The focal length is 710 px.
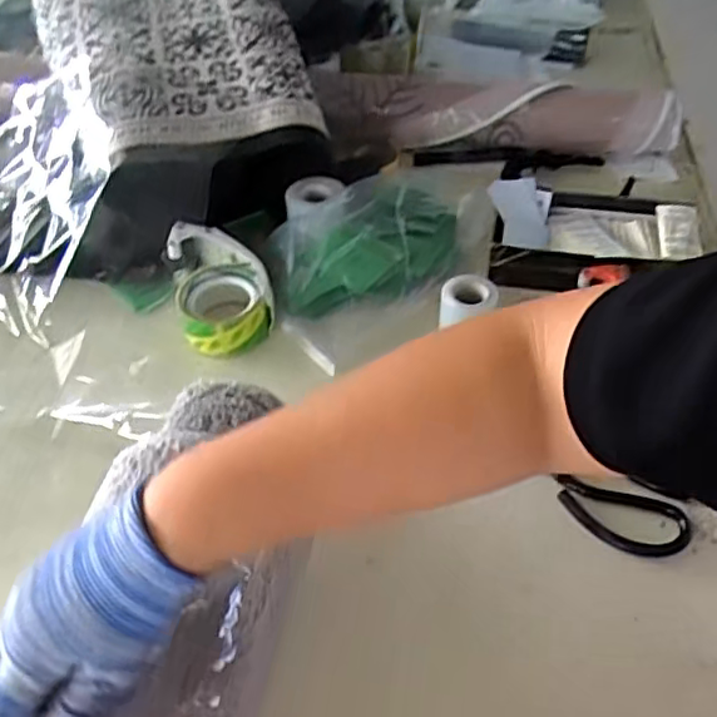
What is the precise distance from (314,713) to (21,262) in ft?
1.69

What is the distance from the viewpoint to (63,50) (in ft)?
2.63

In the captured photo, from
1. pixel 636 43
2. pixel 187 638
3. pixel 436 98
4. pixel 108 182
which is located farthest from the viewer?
pixel 636 43

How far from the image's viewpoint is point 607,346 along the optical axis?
307 millimetres

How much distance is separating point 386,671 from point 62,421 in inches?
14.09

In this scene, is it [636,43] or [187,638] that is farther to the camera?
[636,43]

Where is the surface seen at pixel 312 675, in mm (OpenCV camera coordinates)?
(-30, 210, 473)

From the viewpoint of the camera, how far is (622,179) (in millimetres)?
838

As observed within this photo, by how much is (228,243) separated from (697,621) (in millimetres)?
527

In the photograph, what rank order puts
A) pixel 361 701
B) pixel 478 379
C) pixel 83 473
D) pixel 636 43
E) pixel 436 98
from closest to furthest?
pixel 478 379
pixel 361 701
pixel 83 473
pixel 436 98
pixel 636 43

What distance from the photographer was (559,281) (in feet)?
2.35

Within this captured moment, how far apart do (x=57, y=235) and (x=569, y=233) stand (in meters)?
0.52

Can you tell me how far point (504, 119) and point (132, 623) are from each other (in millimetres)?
701

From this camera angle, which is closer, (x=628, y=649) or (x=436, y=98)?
(x=628, y=649)

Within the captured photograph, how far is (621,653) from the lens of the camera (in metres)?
0.50

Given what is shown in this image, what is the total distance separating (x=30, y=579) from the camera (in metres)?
0.34

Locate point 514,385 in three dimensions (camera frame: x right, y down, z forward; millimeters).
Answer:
(76, 13, 347)

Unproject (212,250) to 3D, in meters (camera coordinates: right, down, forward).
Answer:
(-0.150, -0.111, 0.733)

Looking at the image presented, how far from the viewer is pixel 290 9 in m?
0.80

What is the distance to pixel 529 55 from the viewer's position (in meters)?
0.93

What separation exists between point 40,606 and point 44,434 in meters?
0.33

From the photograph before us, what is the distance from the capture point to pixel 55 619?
32.4 centimetres

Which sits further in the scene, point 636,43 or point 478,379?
point 636,43
